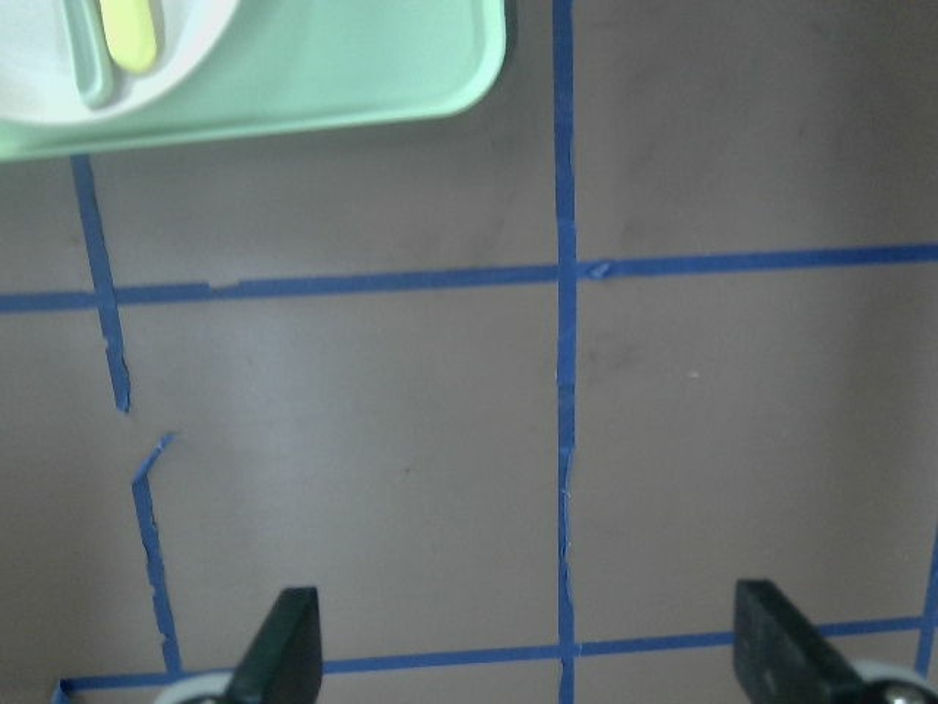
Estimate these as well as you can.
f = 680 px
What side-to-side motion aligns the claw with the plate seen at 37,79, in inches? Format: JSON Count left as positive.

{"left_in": 8.7}

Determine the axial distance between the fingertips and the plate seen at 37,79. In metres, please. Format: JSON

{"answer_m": 0.180}

